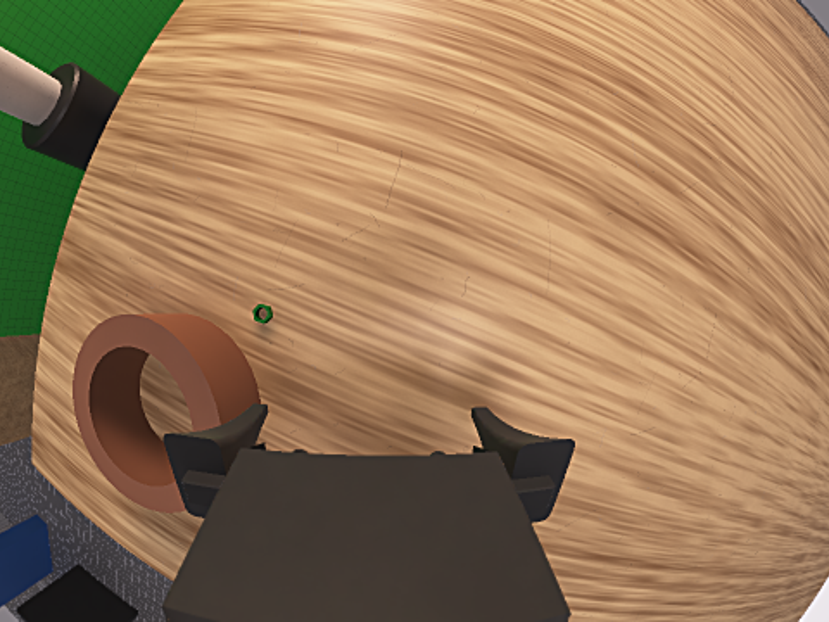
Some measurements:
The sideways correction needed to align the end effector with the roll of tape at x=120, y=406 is six inches to the left.
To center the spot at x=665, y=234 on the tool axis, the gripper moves seven inches to the right and three inches up.
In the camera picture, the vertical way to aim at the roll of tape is down.
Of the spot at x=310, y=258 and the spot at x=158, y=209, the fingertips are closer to the spot at x=310, y=258.
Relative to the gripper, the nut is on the left.
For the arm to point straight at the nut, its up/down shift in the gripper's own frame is one inch up.
